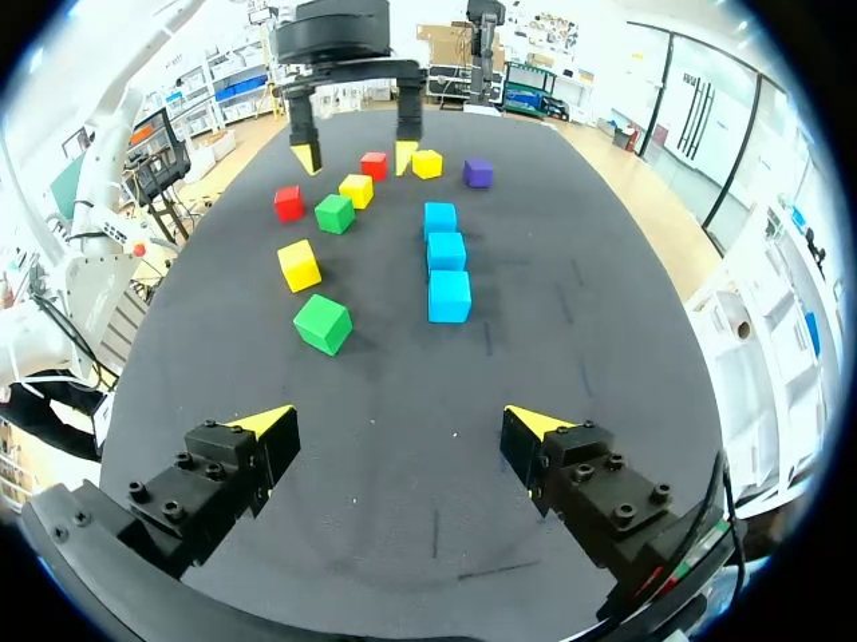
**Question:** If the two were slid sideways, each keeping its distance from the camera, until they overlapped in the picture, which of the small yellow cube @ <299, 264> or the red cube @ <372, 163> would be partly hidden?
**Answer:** The red cube

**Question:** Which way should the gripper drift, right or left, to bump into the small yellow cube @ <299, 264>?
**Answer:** Left

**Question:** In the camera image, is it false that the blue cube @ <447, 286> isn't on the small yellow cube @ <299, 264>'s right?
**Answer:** Yes

